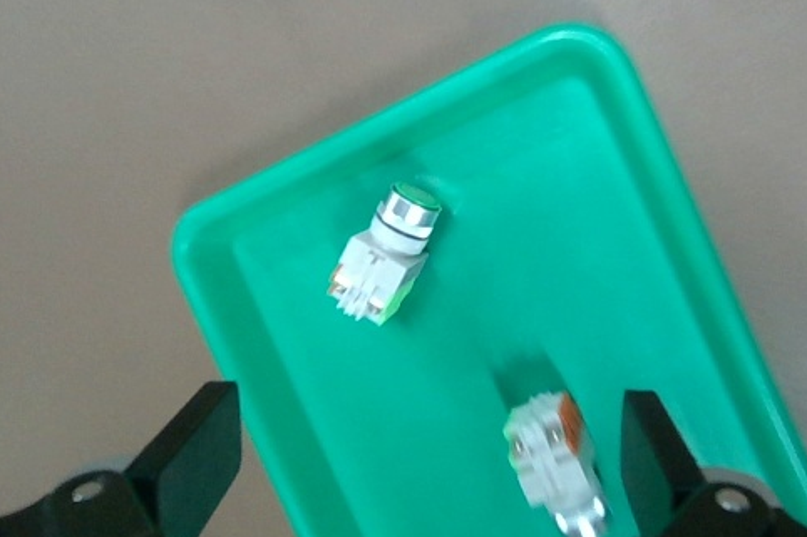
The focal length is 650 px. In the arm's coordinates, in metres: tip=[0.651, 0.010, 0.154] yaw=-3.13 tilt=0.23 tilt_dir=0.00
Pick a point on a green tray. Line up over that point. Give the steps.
Green tray: at (573, 273)
Spot straight below the gripper: (524, 280)
Error right in the image ≈ 0.023 m
Error up in the image ≈ 0.005 m
Image right, in the arm's axes = (cos(yaw), sin(yaw)) = (cos(-3.13), sin(-3.13)) = (-1.000, -0.012)
Image up, in the arm's axes = (-sin(yaw), cos(yaw)) = (0.012, -1.000)
Move = error right × image right + error up × image up = 0.023 × (-1.000, -0.012) + 0.005 × (0.012, -1.000) = (-0.023, -0.005) m
Target = tip + move = (0.651, 0.010) + (-0.023, -0.005) = (0.628, 0.005) m
Distance to move = √((-0.023)² + (-0.005)²) = 0.024 m
Lined up already (within 0.02 m)? 0.024 ≥ 0.02, so no
